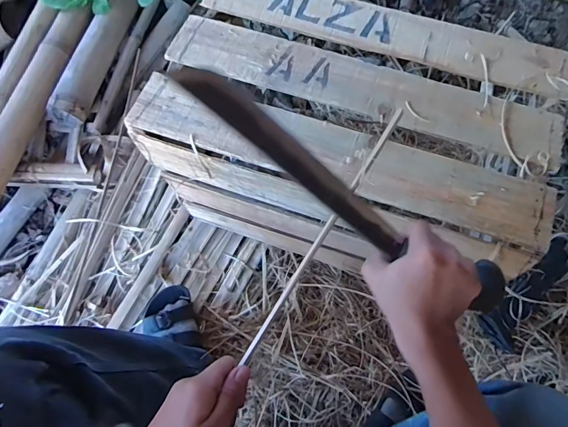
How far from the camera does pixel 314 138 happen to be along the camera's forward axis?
53.9 centimetres

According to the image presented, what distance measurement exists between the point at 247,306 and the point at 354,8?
1.939 ft

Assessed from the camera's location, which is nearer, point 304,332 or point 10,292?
point 304,332

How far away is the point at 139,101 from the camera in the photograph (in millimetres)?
590

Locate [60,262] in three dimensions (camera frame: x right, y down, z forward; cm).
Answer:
(-46.6, 10.4, 86.7)

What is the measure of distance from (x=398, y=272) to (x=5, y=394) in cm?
38.6

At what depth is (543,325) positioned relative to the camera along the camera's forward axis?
0.687m

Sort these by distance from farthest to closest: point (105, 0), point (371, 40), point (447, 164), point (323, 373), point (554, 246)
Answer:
point (105, 0) → point (554, 246) → point (323, 373) → point (371, 40) → point (447, 164)

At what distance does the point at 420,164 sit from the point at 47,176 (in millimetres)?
798

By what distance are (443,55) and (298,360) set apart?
57.7cm

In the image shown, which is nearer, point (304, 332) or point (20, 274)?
point (304, 332)

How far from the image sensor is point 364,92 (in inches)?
22.30

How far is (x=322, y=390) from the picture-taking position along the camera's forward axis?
73.2 centimetres

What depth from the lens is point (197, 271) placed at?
2.850 ft

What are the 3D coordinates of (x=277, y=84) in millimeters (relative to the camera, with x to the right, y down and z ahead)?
(-7, -190, 582)

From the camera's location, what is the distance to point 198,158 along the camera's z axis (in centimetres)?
57.7

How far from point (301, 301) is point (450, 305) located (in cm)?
49.2

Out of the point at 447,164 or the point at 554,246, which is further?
the point at 554,246

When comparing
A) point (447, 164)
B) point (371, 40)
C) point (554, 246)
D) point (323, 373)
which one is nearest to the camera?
point (447, 164)

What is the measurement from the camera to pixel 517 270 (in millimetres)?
491

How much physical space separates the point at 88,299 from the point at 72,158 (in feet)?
1.029

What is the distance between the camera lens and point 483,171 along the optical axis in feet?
1.635

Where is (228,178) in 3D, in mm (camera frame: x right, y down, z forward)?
(-81, -53, 604)
